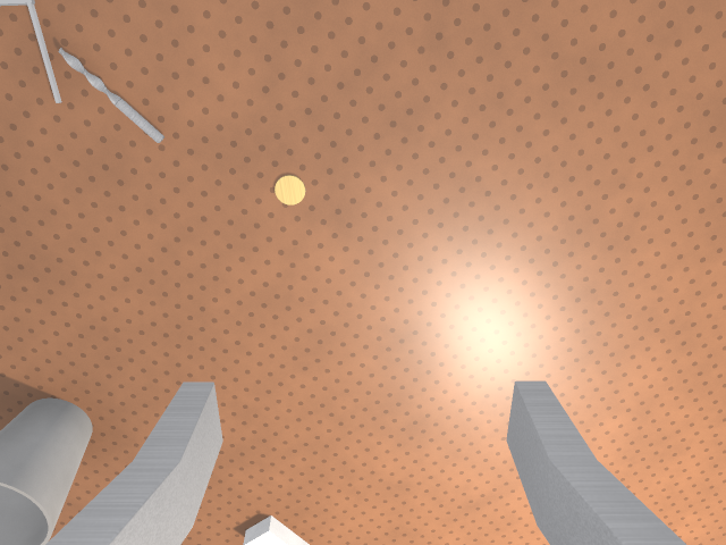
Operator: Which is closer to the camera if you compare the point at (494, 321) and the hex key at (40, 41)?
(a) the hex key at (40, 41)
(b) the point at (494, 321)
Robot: a
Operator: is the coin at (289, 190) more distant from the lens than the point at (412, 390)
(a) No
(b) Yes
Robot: a
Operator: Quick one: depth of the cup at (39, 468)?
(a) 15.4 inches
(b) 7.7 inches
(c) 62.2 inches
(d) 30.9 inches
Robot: a
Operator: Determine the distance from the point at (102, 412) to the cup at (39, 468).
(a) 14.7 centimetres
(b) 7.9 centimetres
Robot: b
